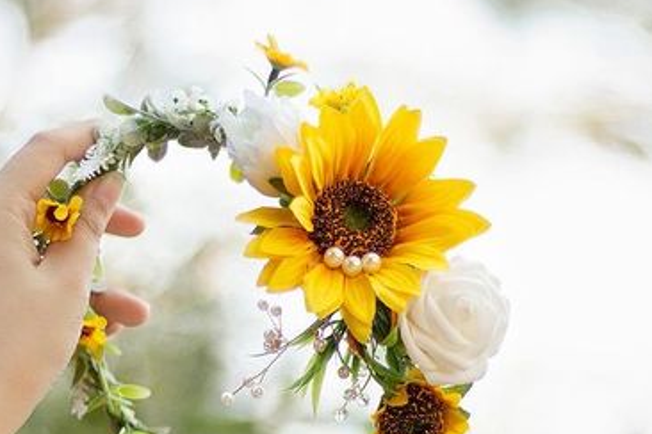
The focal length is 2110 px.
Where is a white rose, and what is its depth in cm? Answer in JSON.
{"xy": [455, 322], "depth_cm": 86.1}
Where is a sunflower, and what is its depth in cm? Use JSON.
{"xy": [360, 214], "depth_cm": 87.5}
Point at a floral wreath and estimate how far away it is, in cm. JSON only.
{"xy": [344, 278], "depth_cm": 86.2}
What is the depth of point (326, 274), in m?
0.860
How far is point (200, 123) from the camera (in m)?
0.935
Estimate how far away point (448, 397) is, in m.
0.900
